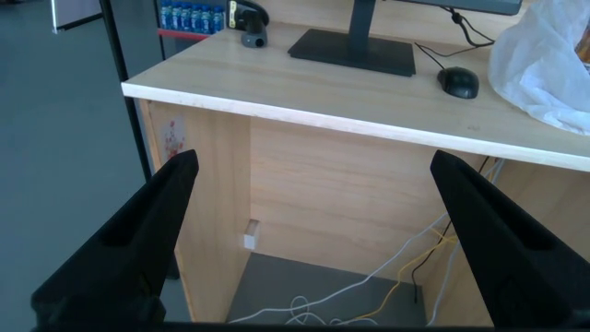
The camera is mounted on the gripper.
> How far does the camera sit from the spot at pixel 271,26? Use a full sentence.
The z-distance from the camera to the spot at pixel 271,26 is 66.7 centimeters.
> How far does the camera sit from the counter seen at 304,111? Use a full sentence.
The z-distance from the camera to the counter seen at 304,111 is 37.3 centimeters.
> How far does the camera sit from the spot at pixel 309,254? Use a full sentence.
The z-distance from the camera to the spot at pixel 309,254 is 121.3 centimeters.
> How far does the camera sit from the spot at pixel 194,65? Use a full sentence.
The z-distance from the camera to the spot at pixel 194,65 is 47.3 centimeters.
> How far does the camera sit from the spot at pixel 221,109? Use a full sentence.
The z-distance from the camera to the spot at pixel 221,109 is 39.1 centimeters.
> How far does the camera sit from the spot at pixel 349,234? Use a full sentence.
The z-distance from the camera to the spot at pixel 349,234 is 109.7 centimeters.
